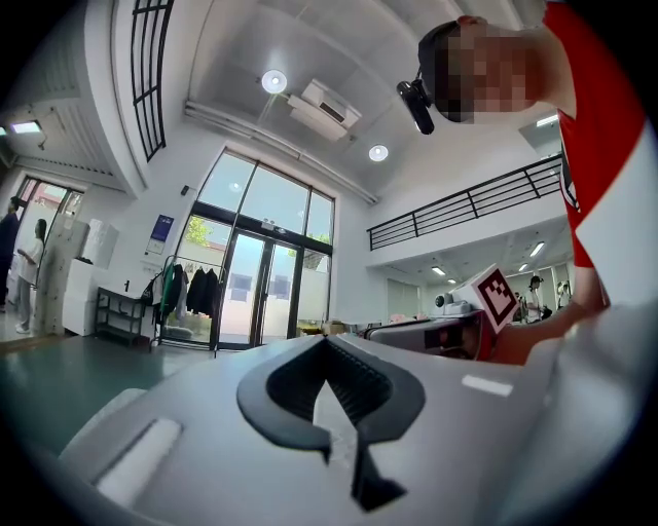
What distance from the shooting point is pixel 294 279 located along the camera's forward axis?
353.4 cm

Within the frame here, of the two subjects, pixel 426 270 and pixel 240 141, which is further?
pixel 426 270

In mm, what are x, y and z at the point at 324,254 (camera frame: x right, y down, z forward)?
(-101, -192, 4235)

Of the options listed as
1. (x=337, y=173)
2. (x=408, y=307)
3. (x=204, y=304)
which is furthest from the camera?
(x=408, y=307)

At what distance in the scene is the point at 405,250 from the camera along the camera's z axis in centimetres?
390.1

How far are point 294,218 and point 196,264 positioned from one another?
2462mm

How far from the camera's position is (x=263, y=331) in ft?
9.529

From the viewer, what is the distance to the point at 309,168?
4050 mm

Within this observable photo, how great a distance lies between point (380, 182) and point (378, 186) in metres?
0.170

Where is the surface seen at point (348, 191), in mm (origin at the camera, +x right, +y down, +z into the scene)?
(666, -2331, 4902)

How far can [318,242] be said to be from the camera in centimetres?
409.1

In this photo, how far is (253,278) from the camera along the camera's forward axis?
297.9 cm

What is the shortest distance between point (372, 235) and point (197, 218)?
4.740 meters

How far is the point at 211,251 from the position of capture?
2510mm

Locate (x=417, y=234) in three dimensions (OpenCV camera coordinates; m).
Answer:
(2.375, -0.703, 3.745)

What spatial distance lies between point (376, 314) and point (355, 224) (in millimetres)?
2981

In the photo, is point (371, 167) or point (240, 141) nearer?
point (240, 141)

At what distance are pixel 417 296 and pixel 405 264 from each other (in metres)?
3.011

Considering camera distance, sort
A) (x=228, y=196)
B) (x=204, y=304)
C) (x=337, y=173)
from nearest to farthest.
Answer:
(x=204, y=304)
(x=228, y=196)
(x=337, y=173)

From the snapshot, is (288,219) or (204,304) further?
(288,219)

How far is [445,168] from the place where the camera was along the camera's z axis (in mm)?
3233

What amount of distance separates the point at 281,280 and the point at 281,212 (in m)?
1.690

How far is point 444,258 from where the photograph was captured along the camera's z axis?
389.4 cm
